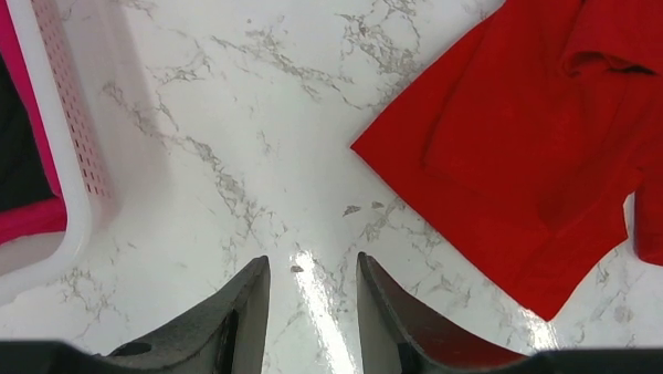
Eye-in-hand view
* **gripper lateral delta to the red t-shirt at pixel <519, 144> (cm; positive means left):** -13.6
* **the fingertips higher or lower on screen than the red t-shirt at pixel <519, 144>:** lower
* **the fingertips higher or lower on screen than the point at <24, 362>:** higher
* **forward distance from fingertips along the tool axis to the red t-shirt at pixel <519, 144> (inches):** 5.3
